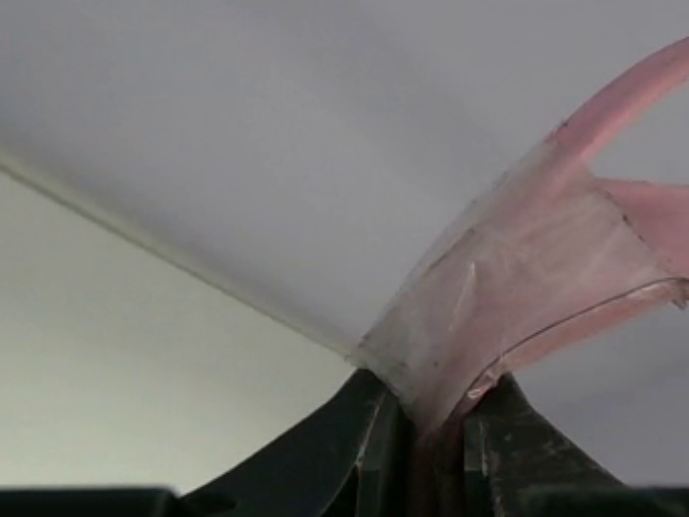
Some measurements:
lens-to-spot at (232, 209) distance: 26.7 inches
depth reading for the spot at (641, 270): 4.4 inches
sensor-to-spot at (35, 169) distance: 25.0 inches
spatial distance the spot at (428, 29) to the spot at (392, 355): 18.1 inches
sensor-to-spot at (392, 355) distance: 4.8 inches
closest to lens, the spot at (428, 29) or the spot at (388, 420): The spot at (388, 420)
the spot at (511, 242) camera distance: 4.7 inches
